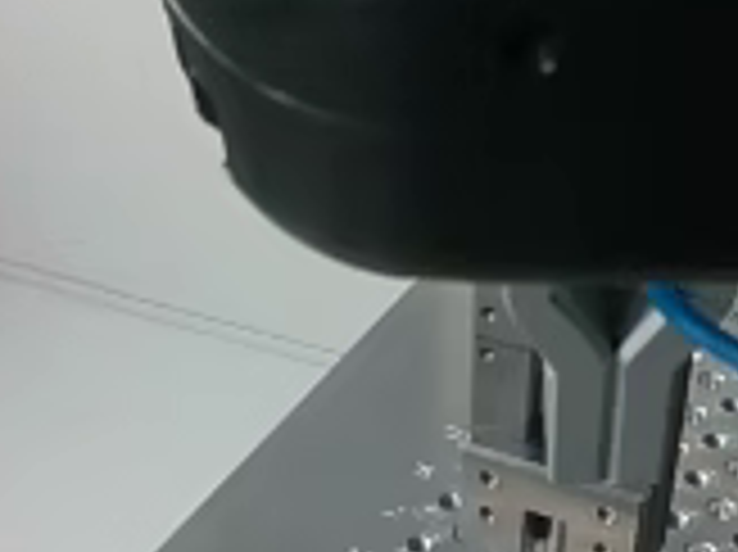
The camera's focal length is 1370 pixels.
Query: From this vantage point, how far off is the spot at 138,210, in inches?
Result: 64.3 inches
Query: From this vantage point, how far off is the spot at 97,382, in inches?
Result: 62.4 inches
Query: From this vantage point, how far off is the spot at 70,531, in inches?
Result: 54.4 inches
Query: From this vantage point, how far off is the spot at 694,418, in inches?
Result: 16.3 inches
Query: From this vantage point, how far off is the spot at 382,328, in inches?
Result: 18.1 inches
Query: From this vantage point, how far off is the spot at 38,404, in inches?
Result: 61.2 inches
